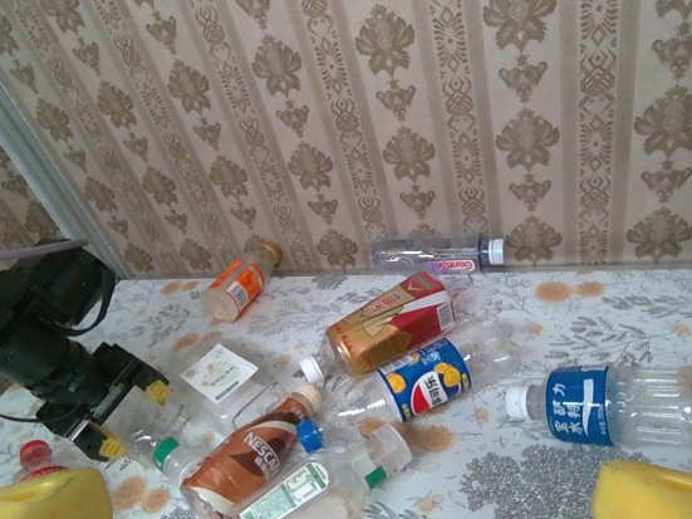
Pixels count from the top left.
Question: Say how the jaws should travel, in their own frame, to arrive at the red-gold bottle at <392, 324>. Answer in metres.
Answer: 0.053 m right / 0.176 m down / 0.402 m forward

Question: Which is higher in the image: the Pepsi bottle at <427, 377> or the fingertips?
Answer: the Pepsi bottle at <427, 377>

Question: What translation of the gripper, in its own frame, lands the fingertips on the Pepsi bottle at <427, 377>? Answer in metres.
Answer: 0.079 m right / 0.190 m down / 0.320 m forward

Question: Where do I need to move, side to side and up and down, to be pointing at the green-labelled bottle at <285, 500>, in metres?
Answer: 0.048 m left / 0.241 m down

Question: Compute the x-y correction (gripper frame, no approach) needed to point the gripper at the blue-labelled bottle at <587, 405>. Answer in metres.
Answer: 0.195 m right / 0.169 m down

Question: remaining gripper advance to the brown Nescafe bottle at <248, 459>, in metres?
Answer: 0.274 m

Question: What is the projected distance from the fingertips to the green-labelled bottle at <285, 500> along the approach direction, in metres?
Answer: 0.220 m

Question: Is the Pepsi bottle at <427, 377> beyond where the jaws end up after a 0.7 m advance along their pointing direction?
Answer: nope

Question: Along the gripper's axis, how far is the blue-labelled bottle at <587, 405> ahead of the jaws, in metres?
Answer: 0.248 m

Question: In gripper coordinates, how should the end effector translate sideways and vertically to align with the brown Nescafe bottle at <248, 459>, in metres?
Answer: 0.087 m left / 0.247 m down

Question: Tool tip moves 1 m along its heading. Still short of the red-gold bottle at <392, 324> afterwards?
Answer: nope

